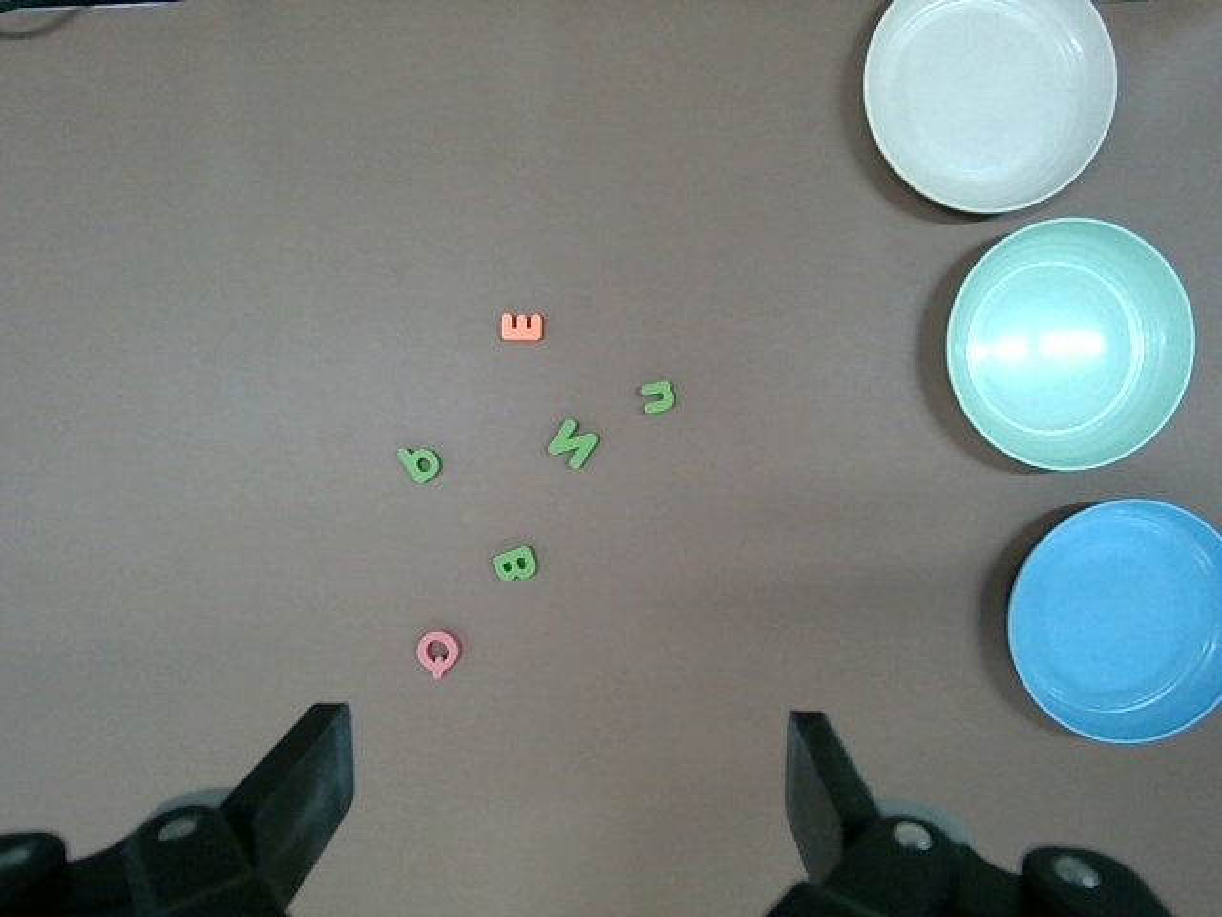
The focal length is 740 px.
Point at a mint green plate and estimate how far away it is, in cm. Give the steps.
Position in the image: (1072, 339)
Edge pixels: (1071, 218), (1071, 469)
Size in pixels = 469 - 218 = 251 px
Real size ~ 19.6 cm
Depth = focal length * real size / size in pixels = 740 * 19.6 / 251 = 57.8 cm
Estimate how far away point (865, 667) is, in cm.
61.1
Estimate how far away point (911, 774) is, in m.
0.615
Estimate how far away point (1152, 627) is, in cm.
60.3
